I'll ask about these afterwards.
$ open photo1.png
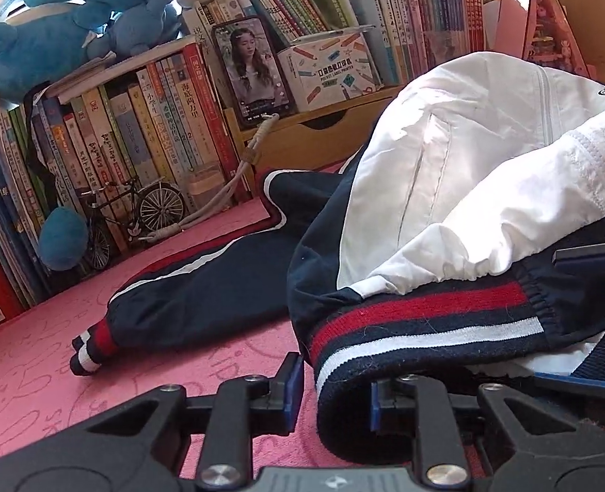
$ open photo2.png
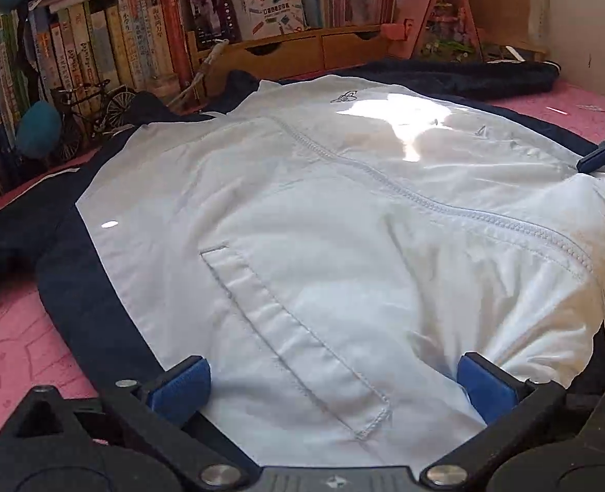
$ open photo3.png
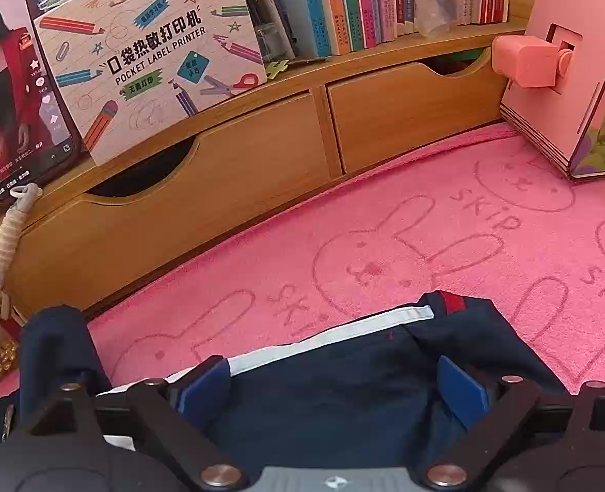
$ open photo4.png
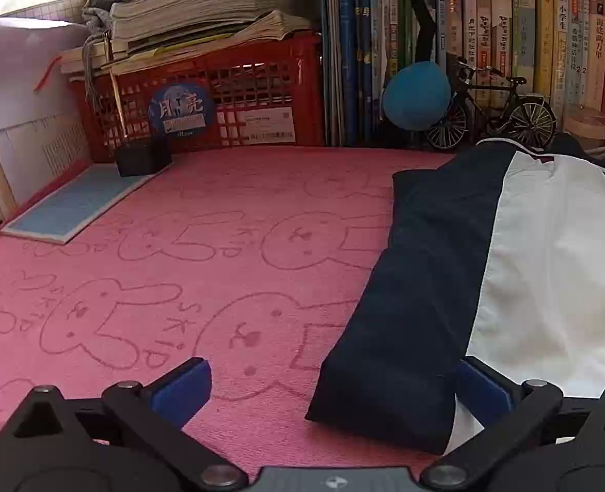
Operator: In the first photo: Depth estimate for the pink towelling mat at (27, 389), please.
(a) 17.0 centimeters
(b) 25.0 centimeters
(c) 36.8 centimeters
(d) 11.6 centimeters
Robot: b
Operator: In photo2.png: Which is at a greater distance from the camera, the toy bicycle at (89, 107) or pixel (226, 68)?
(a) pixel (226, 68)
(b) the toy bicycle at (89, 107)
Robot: a
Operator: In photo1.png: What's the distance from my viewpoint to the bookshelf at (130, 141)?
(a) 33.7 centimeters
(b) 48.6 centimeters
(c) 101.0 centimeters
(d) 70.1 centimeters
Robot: b
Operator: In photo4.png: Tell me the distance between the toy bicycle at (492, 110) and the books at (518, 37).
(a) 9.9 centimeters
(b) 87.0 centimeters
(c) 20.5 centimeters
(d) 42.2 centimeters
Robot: a
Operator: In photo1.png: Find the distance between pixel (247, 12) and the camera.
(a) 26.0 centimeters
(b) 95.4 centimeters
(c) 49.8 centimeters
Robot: c
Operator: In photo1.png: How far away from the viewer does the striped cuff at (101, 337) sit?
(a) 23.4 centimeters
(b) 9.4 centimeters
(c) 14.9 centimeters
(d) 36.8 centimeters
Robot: a
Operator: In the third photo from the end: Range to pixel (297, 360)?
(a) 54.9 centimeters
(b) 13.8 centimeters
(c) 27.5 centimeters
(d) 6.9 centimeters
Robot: b
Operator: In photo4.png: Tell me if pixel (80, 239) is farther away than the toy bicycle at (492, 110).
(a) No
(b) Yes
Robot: a
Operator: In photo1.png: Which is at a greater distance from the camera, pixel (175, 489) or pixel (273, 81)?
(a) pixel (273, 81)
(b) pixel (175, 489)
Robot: a
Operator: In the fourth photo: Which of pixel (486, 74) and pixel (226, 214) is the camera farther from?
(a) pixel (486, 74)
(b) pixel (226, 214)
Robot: a
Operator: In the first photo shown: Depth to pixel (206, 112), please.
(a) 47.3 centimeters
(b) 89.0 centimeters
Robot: a
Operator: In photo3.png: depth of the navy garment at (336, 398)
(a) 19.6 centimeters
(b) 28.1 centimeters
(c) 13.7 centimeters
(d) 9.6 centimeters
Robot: c
